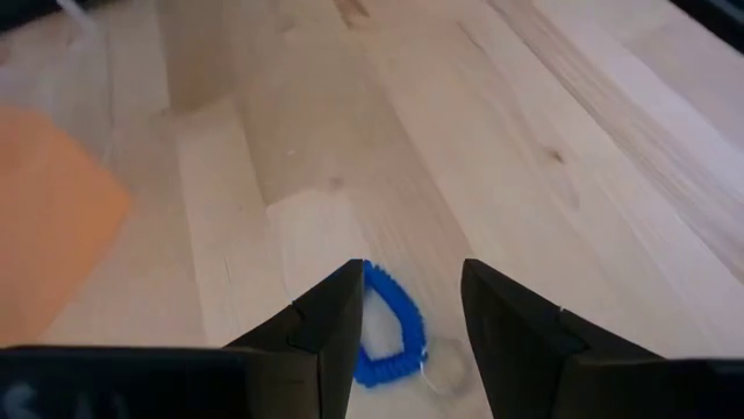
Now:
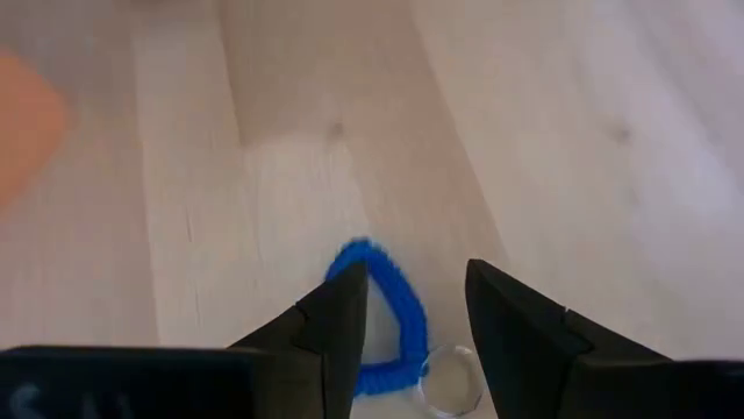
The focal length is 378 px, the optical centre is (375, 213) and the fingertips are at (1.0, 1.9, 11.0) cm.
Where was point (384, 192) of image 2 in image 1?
[379, 226]
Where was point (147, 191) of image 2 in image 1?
[193, 247]
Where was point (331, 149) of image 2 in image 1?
[334, 198]
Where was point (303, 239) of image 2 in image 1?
[319, 269]
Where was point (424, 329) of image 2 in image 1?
[421, 325]
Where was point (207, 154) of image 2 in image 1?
[237, 213]
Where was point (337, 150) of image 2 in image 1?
[339, 199]
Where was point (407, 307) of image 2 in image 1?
[405, 309]
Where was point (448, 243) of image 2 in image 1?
[434, 259]
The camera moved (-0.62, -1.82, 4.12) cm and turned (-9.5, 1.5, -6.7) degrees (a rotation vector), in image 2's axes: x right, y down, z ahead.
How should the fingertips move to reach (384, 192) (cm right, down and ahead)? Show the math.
Same point in image 1: (379, 226)
Lens distortion: small
Without the rotation = (379, 226) rotated by (9.5, -1.5, 6.7) degrees = (371, 163)
Shift in y = 163 − 192 = -29 px
Pixels from centre = 163 − 213 = -50 px
Depth = (focal length × move down − pixels from centre × move ahead) ÷ shift = (378 × (-1.82) − (-50) × 4.12) ÷ (-29) = (-687.96 − (-206)) ÷ (-29) = -481.96 ÷ (-29) = 16.6 cm
Right of the camera = (x − centre x) × depth ÷ focal length = (384 − 375) × 16.6 ÷ 378 = 0.4 cm
Down from the camera = (y − centre y) × depth ÷ focal length = (192 − 213) × 16.6 ÷ 378 = -0.9 cm
Offset = (right, down, depth) − fingertips = (0.4, -0.9, 16.6) − (1.0, 1.9, 11.0) = (-0.6, -2.8, 5.6) cm
Would closing now pinch that exact spot? no
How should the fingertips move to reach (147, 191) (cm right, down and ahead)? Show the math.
Same point in image 1: (193, 247)
Lens distortion: small
Without the rotation = (193, 247) rotated by (9.5, -1.5, 6.7) degrees = (181, 162)
Shift in x = 181 − 147 = 34 px
Pixels from centre = 181 − 375 = -194 px
Depth = (focal length × move right − pixels from centre × move ahead) ÷ shift = (378 × (-0.62) − (-194) × 4.12) ÷ 34 = (-234.36 − (-799.28)) ÷ 34 = 564.92 ÷ 34 = 16.6 cm
Right of the camera = (x − centre x) × depth ÷ focal length = (147 − 375) × 16.6 ÷ 378 = -10.0 cm
Down from the camera = (y − centre y) × depth ÷ focal length = (191 − 213) × 16.6 ÷ 378 = -1.0 cm
Offset = (right, down, depth) − fingertips = (-10.0, -1.0, 16.6) − (1.0, 1.9, 11.0) = (-11.0, -2.9, 5.6) cm
Would closing now pinch that exact spot? no
